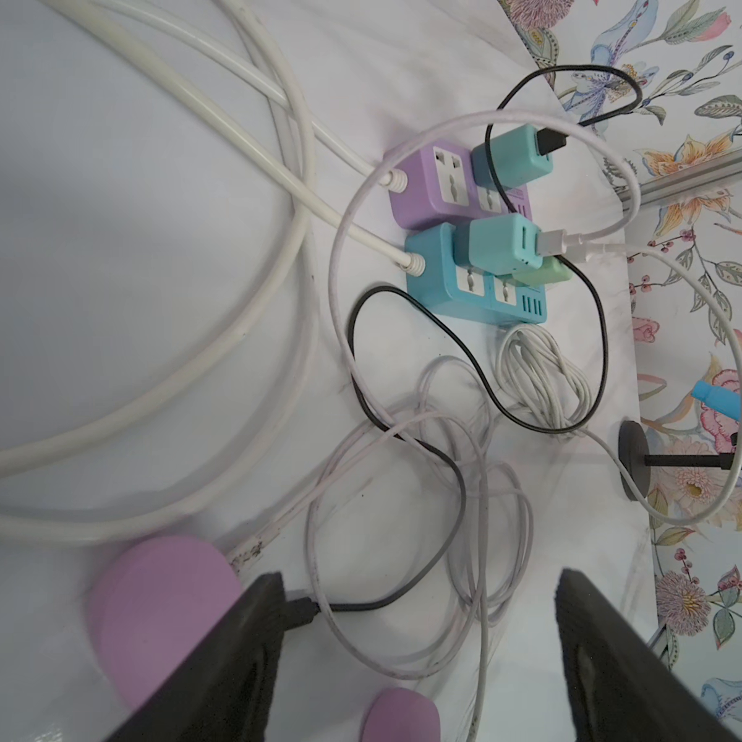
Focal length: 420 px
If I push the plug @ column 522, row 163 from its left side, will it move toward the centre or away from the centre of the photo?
Away from the centre
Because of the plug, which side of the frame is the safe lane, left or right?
Left
